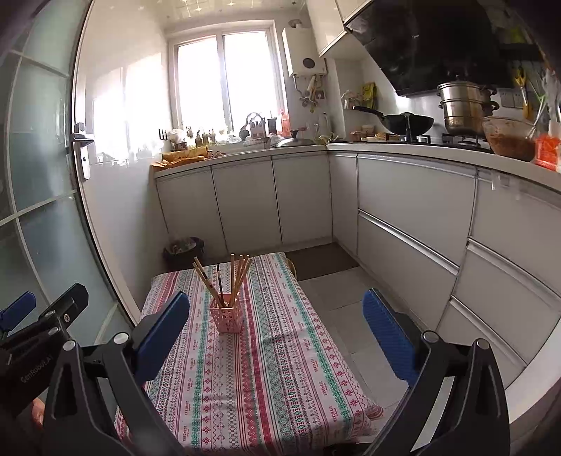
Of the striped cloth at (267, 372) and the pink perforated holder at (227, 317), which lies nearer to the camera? striped cloth
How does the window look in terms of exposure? Overexposed and bright white
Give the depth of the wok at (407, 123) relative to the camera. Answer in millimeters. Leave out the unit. 788
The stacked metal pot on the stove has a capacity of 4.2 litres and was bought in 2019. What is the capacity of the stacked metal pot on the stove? The stacked metal pot has a capacity of 4.2 litres.
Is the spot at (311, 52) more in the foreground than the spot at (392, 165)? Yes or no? no
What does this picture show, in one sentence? It shows a home kitchen seen past black gripper arms with blue pads, with a pink holder of sticks on a cloth-covered surface.
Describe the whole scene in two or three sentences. A kitchen with pale cabinets and a long counter runs along the back and right side, with cookware on the right and a window at the back. In front is a surface covered by a patterned striped cloth, with a pink holder of sticks standing on it. Black gripper arms with blue pads reach in from both sides, and a frosted glass door is on the left.
